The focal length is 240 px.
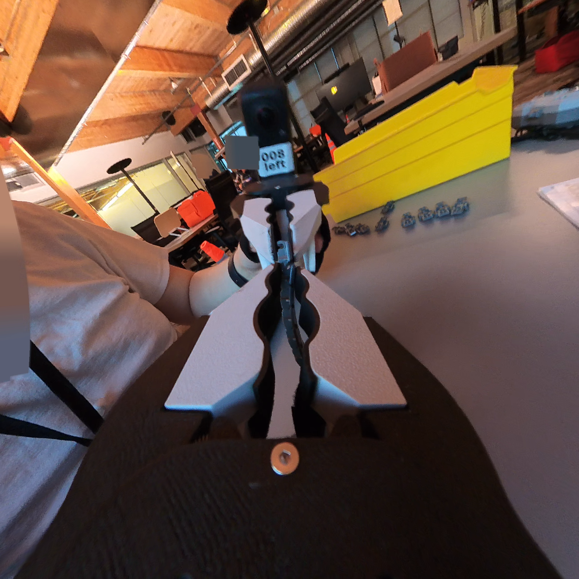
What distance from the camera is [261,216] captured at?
7.20 inches

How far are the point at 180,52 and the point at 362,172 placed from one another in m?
6.343

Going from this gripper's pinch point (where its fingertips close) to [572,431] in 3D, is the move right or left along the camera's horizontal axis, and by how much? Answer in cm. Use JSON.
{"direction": "right", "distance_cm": 13.1}

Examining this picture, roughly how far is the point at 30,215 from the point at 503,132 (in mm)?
612

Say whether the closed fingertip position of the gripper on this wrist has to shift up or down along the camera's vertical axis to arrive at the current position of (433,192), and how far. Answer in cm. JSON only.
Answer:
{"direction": "up", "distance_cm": 13.5}

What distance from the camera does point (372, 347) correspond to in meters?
0.081

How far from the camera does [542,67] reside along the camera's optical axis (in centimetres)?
283.6

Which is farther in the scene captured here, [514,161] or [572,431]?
[514,161]

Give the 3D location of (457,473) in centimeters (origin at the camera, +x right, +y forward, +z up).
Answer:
(3.6, 5.1, -3.9)

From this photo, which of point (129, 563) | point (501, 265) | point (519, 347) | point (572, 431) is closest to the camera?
point (129, 563)

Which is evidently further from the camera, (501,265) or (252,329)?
(501,265)

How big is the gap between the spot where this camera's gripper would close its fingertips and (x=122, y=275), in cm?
32.0

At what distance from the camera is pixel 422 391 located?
0.067 m

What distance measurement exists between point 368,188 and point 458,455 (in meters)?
0.428

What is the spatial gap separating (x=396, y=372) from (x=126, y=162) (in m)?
4.745

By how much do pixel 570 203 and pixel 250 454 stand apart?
0.320m

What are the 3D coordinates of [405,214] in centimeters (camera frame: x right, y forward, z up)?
(16.4, 34.5, 10.6)

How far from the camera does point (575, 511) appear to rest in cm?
9.4

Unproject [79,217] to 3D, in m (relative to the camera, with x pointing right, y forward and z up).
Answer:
(-3.595, 4.164, 1.233)

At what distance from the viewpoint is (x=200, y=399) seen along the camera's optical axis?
0.066 metres

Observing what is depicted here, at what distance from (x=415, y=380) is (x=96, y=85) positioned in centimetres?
479.9

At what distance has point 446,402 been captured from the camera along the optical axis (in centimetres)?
6.5

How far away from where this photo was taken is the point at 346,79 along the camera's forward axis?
4.991 m

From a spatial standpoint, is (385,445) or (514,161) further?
(514,161)

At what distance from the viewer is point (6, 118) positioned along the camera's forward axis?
3213 millimetres

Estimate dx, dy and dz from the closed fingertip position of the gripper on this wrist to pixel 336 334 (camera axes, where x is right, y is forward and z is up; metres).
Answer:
(0.019, -0.067, -0.029)

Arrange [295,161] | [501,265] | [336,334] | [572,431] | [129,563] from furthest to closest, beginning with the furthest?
[295,161]
[501,265]
[572,431]
[336,334]
[129,563]
